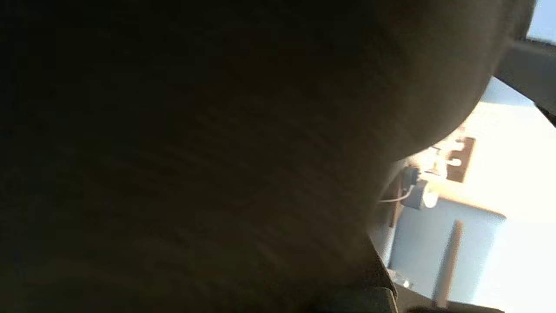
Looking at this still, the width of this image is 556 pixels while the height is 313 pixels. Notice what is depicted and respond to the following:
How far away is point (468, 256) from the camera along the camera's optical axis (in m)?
1.402

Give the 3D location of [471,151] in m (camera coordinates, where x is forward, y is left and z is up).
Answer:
(1.337, -0.911, 0.039)

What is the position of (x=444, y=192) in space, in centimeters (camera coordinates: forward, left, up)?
(144.1, -84.1, -16.5)

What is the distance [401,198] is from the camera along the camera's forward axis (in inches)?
49.54

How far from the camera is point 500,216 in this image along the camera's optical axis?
52.87 inches

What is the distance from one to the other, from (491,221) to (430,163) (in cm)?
44.9

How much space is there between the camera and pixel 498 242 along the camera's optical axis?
1.352 metres

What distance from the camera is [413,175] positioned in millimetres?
1222

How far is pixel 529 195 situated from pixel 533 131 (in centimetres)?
30.2

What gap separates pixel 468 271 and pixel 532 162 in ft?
1.938

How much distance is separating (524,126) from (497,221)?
45.8 centimetres

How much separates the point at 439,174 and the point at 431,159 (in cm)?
14.1

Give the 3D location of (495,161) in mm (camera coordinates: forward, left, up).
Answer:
(1314, -1008, -9)

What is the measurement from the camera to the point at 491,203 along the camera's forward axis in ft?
4.488

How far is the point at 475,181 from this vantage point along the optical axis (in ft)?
4.509

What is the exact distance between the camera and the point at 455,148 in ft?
4.459

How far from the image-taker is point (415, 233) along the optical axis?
1.516 m

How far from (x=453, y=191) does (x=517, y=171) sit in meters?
0.272
